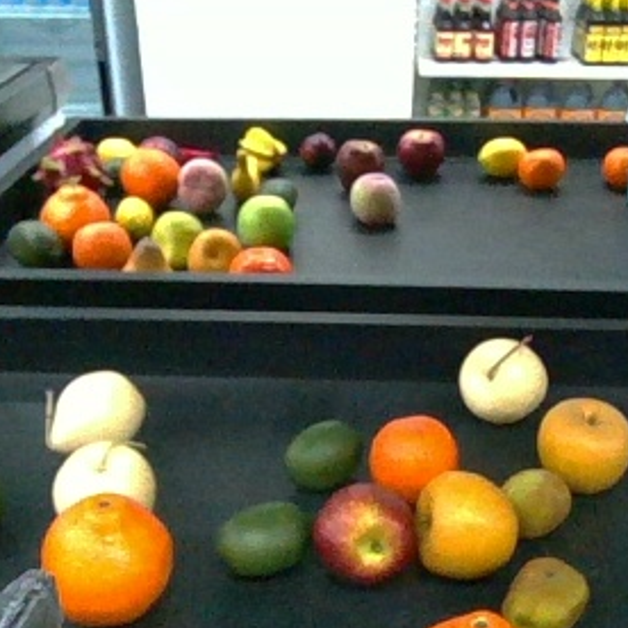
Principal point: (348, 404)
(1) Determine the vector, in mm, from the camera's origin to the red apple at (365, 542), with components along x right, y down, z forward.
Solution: 12, 104, 687
